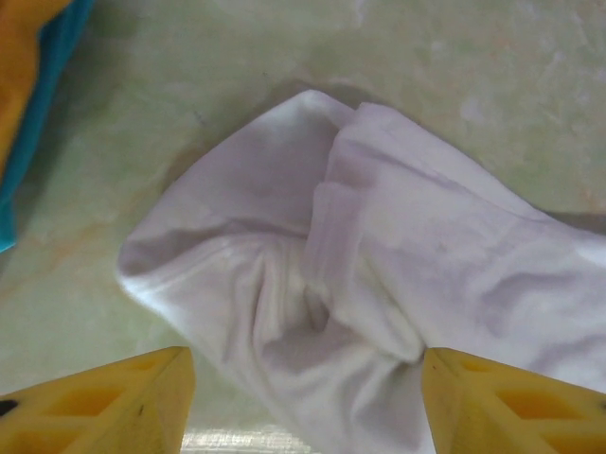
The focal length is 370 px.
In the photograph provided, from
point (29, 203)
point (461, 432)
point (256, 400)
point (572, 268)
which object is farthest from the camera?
point (572, 268)

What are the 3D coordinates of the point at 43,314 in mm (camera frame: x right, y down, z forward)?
(-125, 42, 177)

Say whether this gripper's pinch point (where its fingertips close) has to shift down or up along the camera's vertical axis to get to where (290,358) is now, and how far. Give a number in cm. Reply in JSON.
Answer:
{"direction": "down", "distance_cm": 3.9}

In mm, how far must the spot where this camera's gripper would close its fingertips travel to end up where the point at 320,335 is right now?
106

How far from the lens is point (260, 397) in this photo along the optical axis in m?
0.192

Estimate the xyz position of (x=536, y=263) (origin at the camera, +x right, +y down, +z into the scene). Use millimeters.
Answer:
(147, 23, 232)

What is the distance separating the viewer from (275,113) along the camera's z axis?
0.209 metres

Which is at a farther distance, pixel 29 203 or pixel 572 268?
pixel 572 268

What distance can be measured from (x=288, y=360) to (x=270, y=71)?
15.9cm

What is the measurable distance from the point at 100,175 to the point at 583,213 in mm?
310

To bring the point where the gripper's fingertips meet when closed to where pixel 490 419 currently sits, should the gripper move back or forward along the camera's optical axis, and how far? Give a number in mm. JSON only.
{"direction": "back", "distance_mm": 33}

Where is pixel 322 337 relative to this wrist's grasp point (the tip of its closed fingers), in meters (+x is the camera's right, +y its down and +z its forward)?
(0.009, 0.029, 0.101)

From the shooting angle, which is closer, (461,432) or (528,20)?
(461,432)

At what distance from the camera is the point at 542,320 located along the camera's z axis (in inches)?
8.80

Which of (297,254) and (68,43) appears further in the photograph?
(297,254)

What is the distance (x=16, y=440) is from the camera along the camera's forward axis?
0.190ft

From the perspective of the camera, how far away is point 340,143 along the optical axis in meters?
0.194

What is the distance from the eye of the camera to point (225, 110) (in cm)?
20.3

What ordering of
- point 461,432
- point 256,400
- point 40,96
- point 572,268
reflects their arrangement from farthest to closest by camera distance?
point 572,268 → point 256,400 → point 40,96 → point 461,432

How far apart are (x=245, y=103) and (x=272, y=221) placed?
2.65 inches

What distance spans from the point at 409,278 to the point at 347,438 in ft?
0.282

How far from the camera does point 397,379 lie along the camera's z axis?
0.627ft

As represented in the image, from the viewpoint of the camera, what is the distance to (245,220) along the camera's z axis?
0.203 meters

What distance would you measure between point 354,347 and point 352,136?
0.109 m

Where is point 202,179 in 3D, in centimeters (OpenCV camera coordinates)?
(-5.4, -2.5, 19.8)

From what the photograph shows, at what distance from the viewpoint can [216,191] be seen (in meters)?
0.200

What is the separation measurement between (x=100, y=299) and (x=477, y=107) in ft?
0.824
